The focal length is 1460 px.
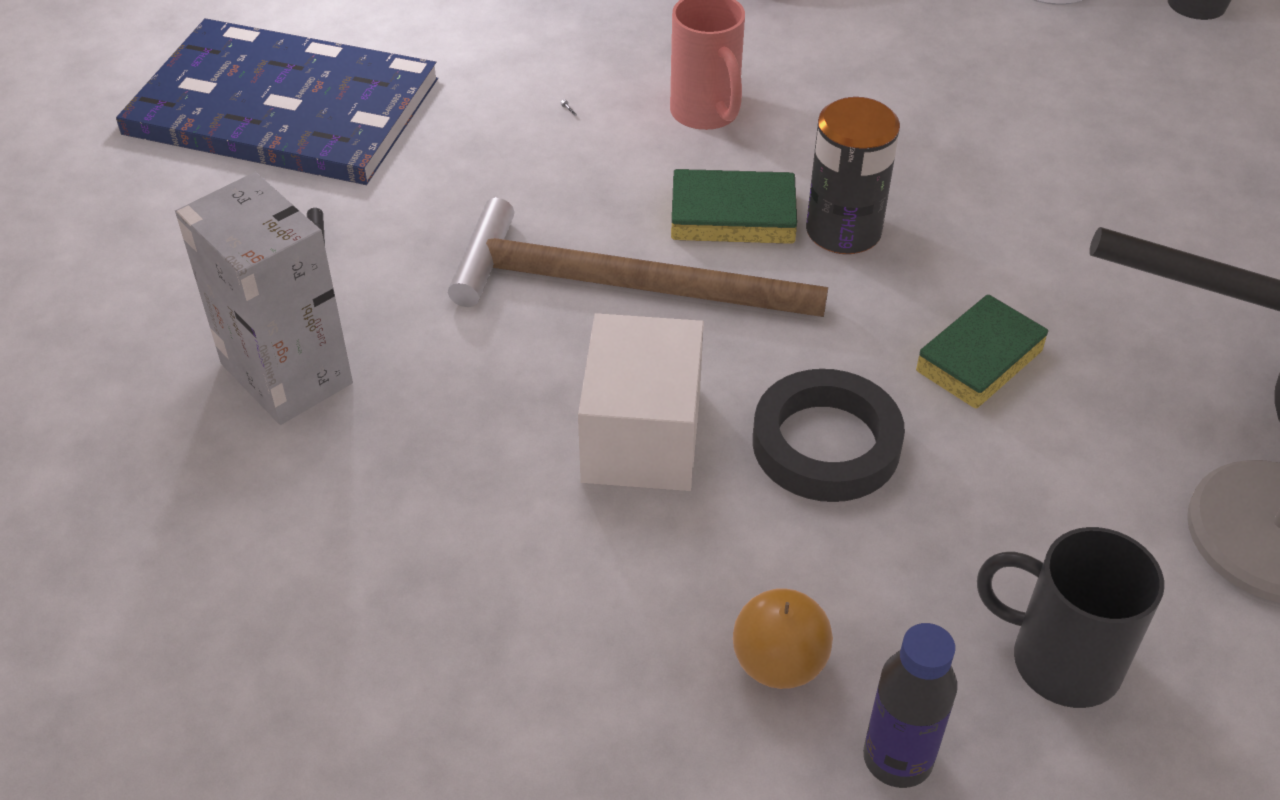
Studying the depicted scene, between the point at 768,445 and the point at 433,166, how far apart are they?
1.488 ft

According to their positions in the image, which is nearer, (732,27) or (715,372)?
(715,372)

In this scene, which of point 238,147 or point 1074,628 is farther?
point 238,147

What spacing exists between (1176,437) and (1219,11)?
59.5 cm

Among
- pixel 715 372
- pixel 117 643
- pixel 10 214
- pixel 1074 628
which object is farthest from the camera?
pixel 10 214

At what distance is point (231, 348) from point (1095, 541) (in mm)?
643

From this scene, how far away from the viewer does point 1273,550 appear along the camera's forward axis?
3.356 ft

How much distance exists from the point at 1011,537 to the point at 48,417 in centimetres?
73.2

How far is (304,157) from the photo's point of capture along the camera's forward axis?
1.312m

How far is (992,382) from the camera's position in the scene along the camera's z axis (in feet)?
3.693

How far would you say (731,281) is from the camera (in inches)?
47.07

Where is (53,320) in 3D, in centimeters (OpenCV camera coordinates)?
(-48.0, -6.5, 119.7)

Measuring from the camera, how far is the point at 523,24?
1.486 m

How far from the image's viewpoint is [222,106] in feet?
4.461

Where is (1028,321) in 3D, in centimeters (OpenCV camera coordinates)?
(31.0, -6.3, 116.6)

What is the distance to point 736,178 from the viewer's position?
1284 mm

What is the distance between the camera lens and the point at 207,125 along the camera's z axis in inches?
52.76

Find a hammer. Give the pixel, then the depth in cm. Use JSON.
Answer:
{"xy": [615, 271], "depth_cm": 120.8}
